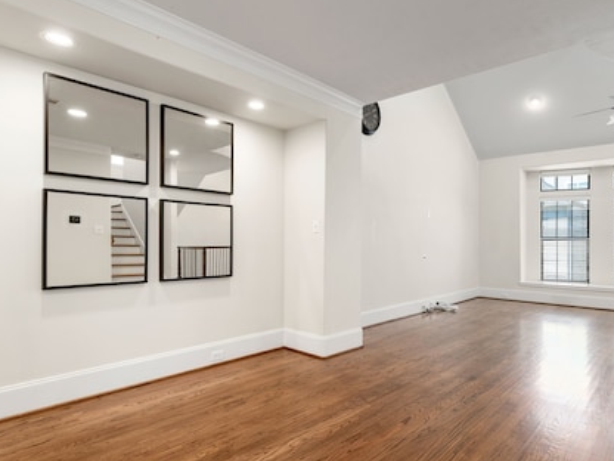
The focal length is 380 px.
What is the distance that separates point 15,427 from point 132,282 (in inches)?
44.5

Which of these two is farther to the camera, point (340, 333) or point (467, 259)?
point (467, 259)

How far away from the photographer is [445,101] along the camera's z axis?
22.8 ft

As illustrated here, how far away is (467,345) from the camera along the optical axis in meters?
4.35

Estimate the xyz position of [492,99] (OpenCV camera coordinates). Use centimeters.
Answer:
(333, -233, 669)

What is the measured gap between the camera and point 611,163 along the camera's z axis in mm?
6602

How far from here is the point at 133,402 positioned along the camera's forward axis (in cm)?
289

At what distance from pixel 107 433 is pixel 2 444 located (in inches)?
21.3

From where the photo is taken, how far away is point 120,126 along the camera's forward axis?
123 inches

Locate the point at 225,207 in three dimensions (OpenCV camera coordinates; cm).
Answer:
(-77, -22, 380)

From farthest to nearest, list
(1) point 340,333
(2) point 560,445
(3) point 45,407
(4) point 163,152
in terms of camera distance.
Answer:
1. (1) point 340,333
2. (4) point 163,152
3. (3) point 45,407
4. (2) point 560,445

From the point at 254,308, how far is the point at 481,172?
6284mm

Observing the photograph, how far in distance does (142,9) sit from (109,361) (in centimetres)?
253

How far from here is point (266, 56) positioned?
3257mm

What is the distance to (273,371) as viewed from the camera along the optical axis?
3533 mm

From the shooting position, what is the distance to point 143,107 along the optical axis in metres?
3.26

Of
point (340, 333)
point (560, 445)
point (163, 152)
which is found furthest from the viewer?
point (340, 333)

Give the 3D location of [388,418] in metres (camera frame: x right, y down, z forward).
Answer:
(0.56, 1.28, 2.55)

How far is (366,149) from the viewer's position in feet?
17.6

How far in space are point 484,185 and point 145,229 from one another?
23.2 feet

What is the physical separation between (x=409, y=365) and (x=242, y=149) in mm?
2706

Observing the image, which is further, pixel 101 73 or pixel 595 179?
pixel 595 179
